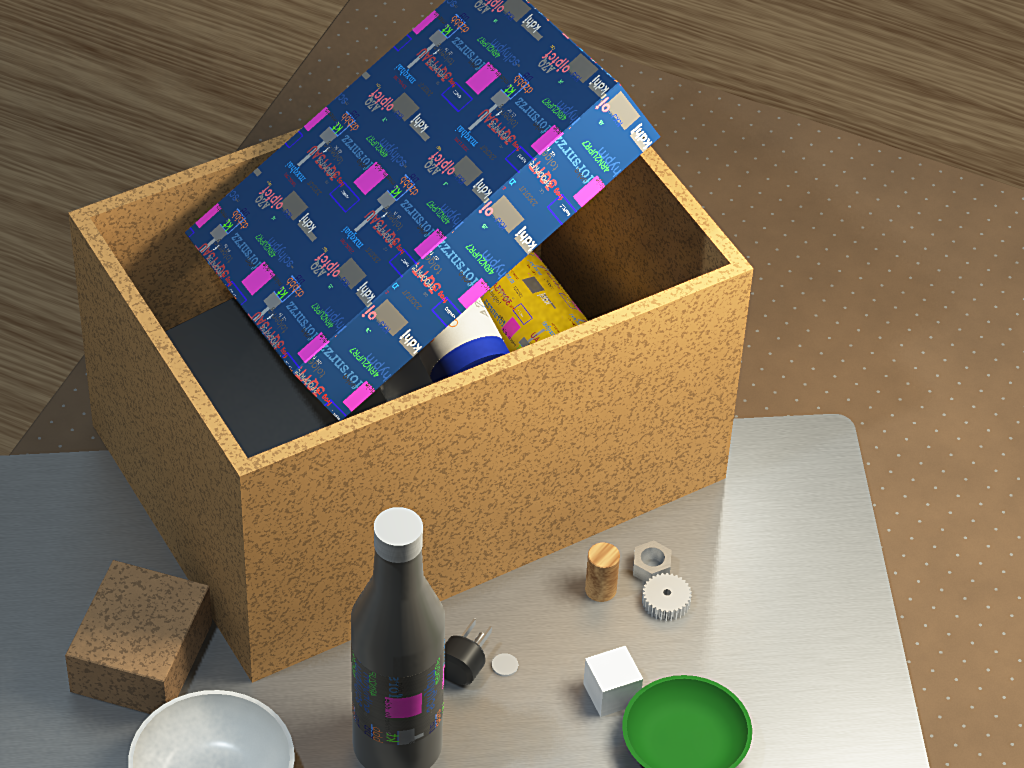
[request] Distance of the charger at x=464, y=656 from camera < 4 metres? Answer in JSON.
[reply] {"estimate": true}
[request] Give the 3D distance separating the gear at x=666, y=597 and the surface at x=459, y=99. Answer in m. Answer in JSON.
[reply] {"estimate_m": 0.38}
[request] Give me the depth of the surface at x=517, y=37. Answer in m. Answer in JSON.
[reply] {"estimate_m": 1.97}
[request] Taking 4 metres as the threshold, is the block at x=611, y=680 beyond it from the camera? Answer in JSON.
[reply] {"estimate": false}
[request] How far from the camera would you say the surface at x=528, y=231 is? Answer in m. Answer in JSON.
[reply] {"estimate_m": 1.92}
